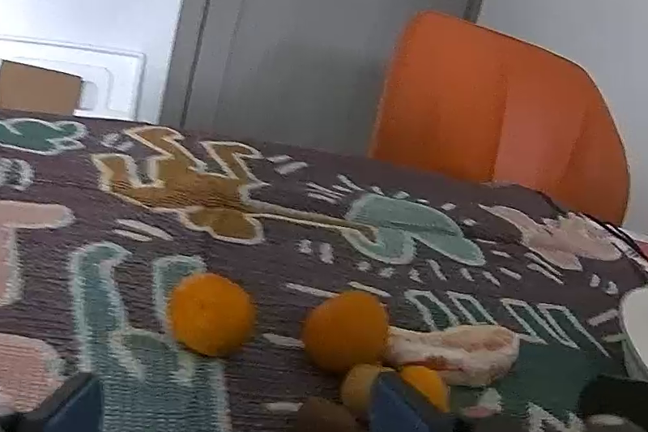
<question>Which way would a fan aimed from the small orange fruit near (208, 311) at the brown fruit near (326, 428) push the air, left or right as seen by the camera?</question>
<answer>right</answer>
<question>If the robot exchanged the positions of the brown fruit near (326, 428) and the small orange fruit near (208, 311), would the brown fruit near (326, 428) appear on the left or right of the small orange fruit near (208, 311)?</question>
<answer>left</answer>
